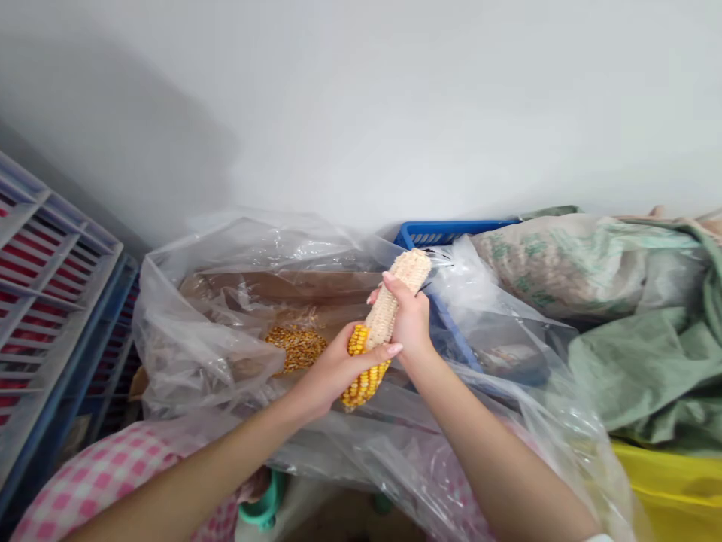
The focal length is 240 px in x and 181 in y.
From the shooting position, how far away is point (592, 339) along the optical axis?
32.9cm

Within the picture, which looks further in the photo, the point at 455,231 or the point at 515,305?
the point at 455,231

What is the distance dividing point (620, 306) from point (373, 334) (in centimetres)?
42.7

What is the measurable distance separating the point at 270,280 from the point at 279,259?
168mm

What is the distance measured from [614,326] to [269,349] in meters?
0.483

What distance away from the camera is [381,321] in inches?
9.95

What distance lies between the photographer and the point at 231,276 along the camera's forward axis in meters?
0.471

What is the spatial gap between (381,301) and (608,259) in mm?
384

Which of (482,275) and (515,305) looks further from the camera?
(482,275)

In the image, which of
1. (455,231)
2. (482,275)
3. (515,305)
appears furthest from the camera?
(455,231)

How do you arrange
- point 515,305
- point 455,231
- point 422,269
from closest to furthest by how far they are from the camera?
point 422,269 < point 515,305 < point 455,231

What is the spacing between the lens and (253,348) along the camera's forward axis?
0.273m

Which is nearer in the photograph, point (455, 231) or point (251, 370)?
point (251, 370)

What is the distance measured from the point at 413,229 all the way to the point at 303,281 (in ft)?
1.013

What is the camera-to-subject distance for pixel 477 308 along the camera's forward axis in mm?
399

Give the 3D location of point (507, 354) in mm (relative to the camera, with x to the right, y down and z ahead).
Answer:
(308, 233, 491)

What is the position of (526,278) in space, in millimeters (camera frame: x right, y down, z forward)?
(317, 20, 448)

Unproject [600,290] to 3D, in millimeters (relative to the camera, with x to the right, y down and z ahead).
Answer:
(372, 39, 361)

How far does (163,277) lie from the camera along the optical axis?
9.25 inches

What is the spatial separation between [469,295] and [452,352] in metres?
0.138

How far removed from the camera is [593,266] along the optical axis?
364 millimetres

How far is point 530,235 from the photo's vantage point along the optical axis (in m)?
0.464

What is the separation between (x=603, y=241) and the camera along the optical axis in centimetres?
38.6
